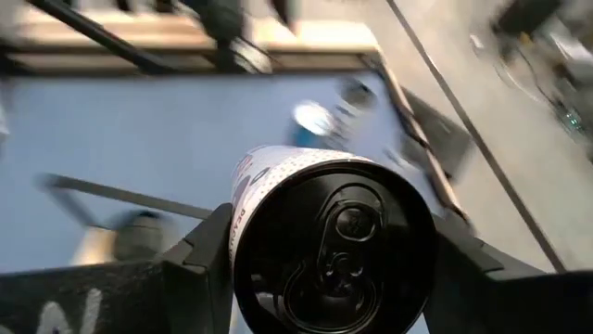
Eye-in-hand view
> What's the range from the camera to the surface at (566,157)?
approx. 2.08 meters
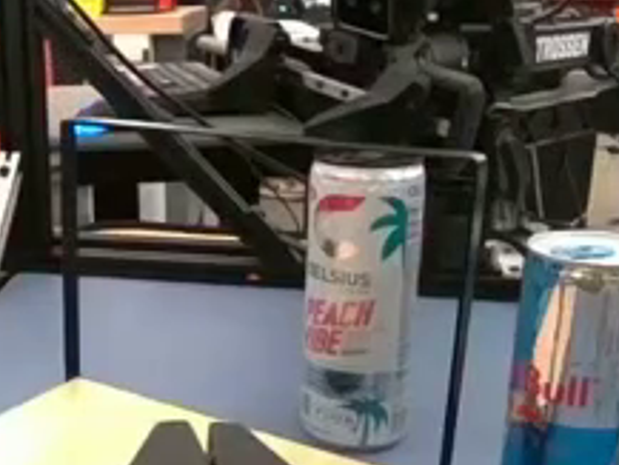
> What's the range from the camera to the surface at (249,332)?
approx. 0.68 meters
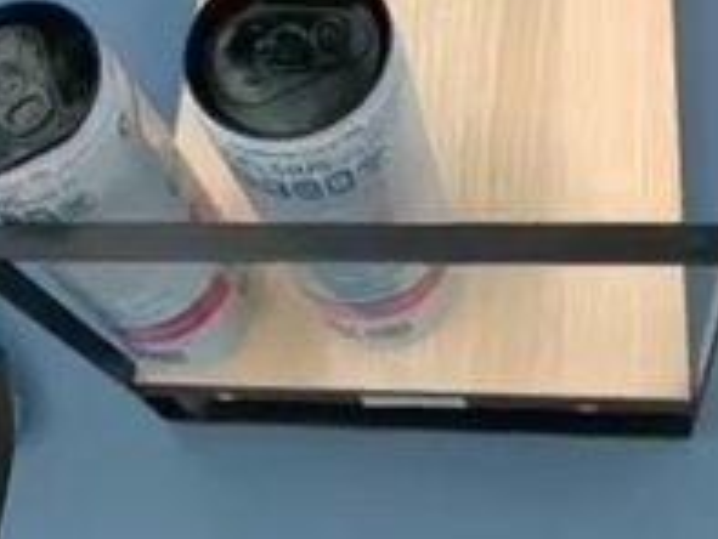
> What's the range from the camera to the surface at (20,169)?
approx. 0.30 meters
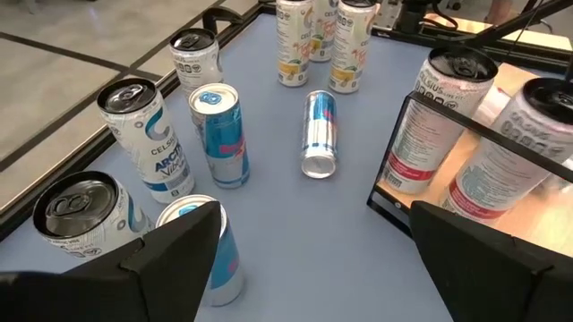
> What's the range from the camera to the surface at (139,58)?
approx. 2.13 meters
